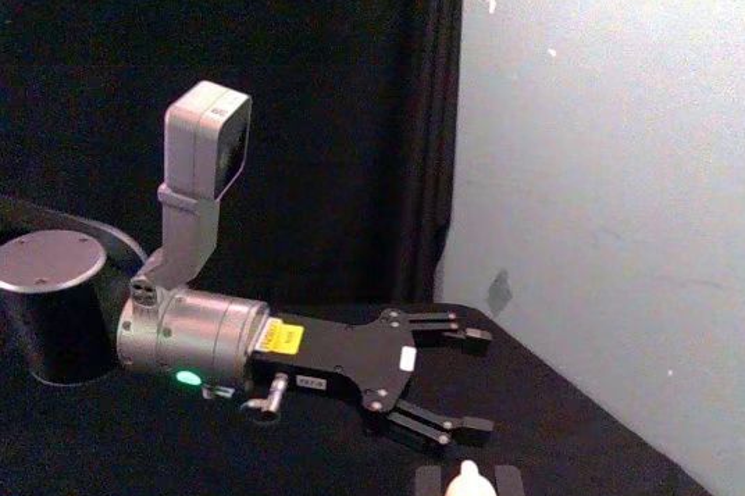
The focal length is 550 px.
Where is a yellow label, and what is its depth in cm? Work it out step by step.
Position in the image: (282, 338)
Edge pixels: (263, 333), (299, 343)
Size in the image = √((299 - 263)² + (343 - 333)²) = 37 px
True size ≈ 2.3 cm
Depth = focal length × true size / size in the image = 550 × 2.3 / 37 = 34.2 cm
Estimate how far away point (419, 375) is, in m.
0.63
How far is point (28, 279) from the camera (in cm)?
29.6
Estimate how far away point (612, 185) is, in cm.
57.7
